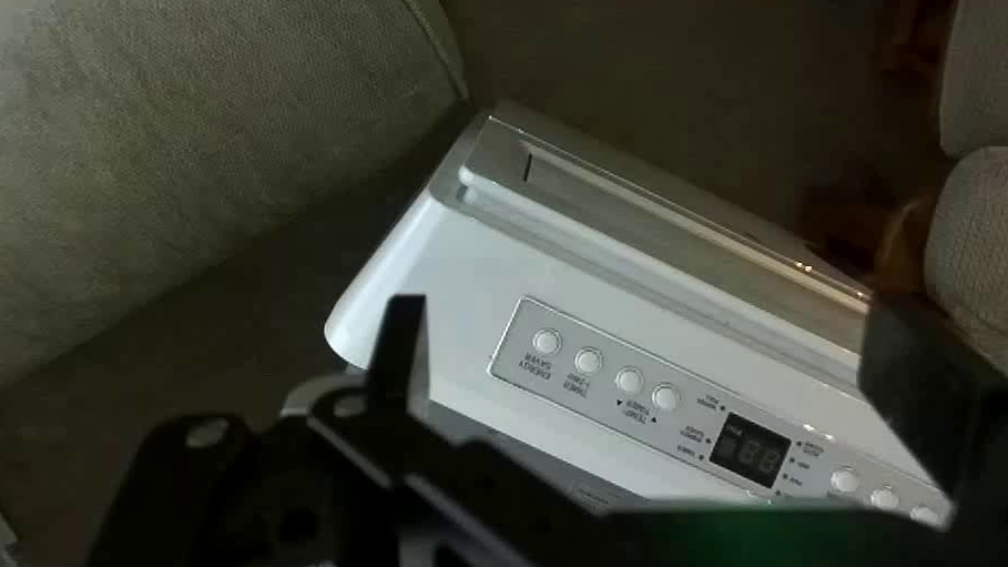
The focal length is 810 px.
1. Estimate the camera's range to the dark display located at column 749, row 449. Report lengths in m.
0.455
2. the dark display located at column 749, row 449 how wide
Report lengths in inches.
1.5
